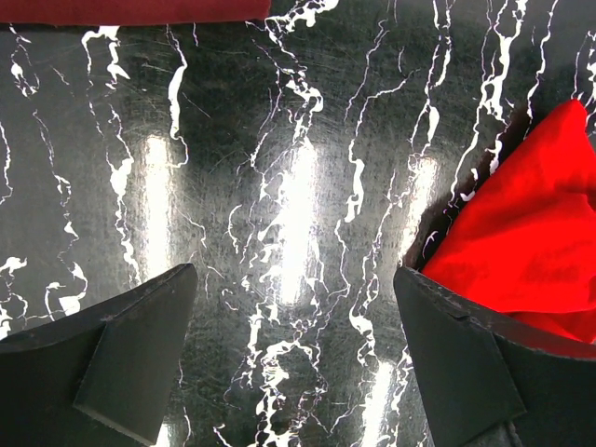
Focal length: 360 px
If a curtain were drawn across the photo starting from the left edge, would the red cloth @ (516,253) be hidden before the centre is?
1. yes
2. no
2. no
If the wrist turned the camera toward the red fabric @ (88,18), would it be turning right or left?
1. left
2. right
1. left
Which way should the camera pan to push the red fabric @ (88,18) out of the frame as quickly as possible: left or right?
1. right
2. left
1. right
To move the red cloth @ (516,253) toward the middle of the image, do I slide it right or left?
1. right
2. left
2. left
